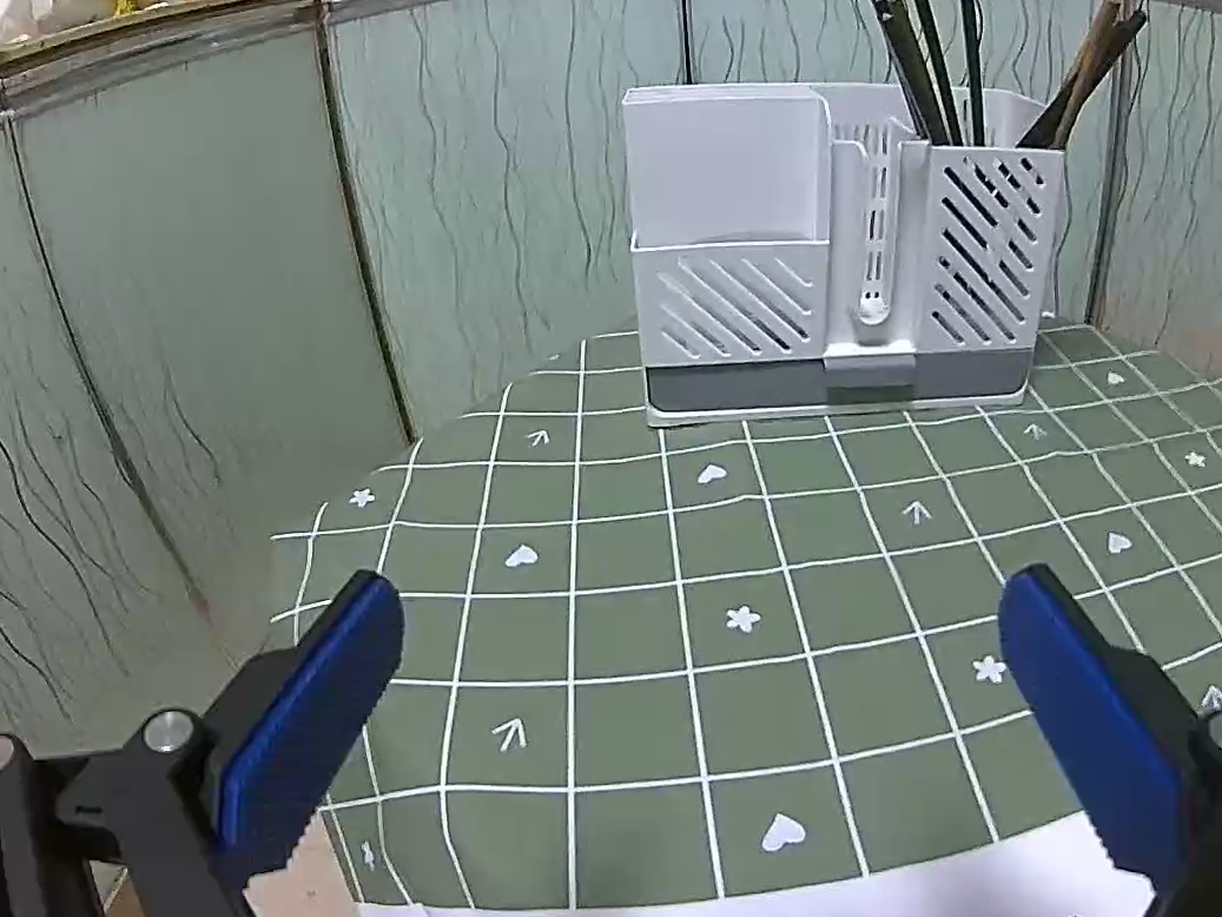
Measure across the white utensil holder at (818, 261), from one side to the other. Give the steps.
Physical size ~ 19.4 cm
Opposite edges: (842, 84), (858, 406)
Size in pixels = sqrt((858 - 842)**2 + (406 - 84)**2) = 322 px
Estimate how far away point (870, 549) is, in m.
0.329
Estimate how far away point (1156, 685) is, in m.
0.073
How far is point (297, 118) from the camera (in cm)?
72.4
